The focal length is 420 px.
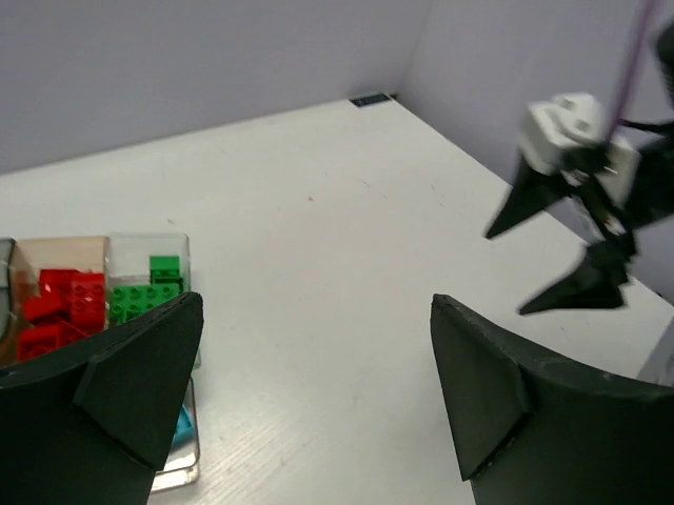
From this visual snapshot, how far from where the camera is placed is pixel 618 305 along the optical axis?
1.074 ft

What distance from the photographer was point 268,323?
47.6cm

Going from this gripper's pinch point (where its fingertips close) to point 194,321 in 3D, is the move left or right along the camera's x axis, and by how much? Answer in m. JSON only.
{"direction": "left", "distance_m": 0.040}

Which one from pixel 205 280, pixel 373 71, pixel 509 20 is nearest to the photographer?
pixel 205 280

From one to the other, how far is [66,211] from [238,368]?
30.2 cm

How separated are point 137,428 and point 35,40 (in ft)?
1.748

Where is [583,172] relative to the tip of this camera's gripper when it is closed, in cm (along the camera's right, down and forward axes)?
(16.4, -6.9, 10.6)

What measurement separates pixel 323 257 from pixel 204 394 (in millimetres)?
236

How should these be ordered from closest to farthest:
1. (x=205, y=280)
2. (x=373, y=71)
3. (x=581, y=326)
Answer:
(x=205, y=280)
(x=581, y=326)
(x=373, y=71)

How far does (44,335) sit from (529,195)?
0.444 metres

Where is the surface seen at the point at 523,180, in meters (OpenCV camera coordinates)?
(0.167, -0.065, 0.352)

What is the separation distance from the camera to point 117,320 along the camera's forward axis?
1.310ft

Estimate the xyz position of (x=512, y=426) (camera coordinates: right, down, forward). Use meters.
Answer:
(0.036, 0.033, 0.081)

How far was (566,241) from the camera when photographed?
2.340 ft

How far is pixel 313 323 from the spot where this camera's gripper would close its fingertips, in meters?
0.346

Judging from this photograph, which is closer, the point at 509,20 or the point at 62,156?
the point at 62,156

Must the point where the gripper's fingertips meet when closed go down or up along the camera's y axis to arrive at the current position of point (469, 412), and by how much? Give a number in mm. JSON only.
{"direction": "down", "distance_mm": 23}

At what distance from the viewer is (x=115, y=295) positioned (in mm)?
402

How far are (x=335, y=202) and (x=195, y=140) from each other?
0.248 m

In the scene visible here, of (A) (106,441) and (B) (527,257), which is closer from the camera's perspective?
(A) (106,441)

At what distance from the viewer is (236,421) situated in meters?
0.397

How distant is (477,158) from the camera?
35.04 inches

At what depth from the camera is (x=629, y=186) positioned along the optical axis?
285 mm

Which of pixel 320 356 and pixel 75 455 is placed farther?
pixel 320 356

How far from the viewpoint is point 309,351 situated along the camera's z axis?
464 mm

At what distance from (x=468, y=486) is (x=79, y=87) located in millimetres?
605

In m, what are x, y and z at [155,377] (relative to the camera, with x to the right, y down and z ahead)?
(-0.046, 0.032, 0.108)
